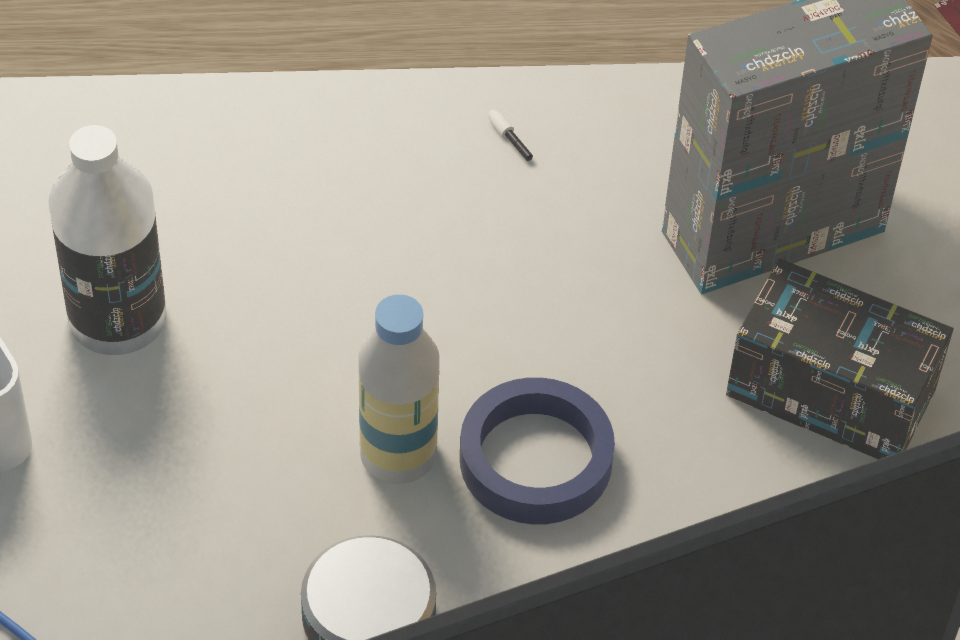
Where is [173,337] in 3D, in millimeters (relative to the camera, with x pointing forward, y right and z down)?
(1735, -212, 12)

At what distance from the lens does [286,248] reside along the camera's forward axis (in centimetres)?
178.6

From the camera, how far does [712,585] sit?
1097 mm

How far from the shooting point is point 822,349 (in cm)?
165.5

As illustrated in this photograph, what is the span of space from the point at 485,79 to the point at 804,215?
0.934 ft

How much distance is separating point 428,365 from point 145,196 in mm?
222

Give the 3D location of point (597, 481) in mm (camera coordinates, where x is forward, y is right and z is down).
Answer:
(1643, 77, 106)

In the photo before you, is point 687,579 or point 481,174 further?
point 481,174

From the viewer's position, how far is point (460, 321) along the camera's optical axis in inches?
68.92

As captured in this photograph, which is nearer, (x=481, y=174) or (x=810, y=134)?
(x=810, y=134)

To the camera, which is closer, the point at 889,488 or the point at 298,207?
the point at 889,488

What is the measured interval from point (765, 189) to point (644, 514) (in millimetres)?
237

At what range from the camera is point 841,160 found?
171.6 cm

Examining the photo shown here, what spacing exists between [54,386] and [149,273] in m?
0.106

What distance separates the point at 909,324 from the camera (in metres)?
1.670

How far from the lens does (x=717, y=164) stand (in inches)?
65.62

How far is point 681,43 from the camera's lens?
10.443 ft
